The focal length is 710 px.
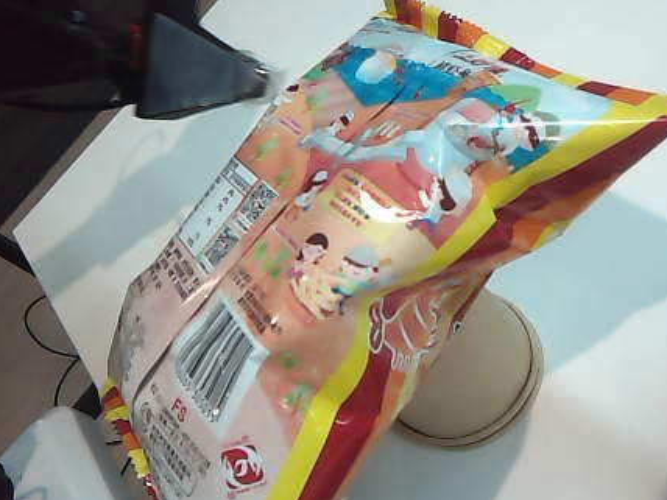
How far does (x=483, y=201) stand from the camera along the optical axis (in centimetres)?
17.3

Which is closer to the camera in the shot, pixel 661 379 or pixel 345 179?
pixel 345 179

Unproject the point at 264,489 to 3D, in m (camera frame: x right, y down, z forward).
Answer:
(-0.016, 0.057, 0.170)

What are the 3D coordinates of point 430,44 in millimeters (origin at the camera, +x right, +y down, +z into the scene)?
(30, -62, 214)

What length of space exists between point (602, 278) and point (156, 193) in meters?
0.378

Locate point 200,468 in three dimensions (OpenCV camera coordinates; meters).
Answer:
(-0.033, 0.054, 0.177)

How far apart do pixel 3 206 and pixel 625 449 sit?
2870 millimetres

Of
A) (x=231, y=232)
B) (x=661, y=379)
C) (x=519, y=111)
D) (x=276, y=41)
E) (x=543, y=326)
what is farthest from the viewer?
(x=276, y=41)

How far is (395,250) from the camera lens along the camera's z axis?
0.553 ft

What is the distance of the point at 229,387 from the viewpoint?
173 millimetres

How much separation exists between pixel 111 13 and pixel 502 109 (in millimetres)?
2790

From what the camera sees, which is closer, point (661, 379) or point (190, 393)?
point (190, 393)

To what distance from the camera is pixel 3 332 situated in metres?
2.276

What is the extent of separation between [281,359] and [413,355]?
4.2 cm

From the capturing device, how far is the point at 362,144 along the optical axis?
0.190m

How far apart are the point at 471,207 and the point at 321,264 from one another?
0.039m

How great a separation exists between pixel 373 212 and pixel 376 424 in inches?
2.20

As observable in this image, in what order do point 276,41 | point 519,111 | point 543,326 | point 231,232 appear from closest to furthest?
point 519,111 < point 231,232 < point 543,326 < point 276,41

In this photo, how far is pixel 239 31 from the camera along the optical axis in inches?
25.51

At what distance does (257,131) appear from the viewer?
235mm

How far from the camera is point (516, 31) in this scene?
425mm

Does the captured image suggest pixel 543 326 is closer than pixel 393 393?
No

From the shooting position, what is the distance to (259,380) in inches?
6.75
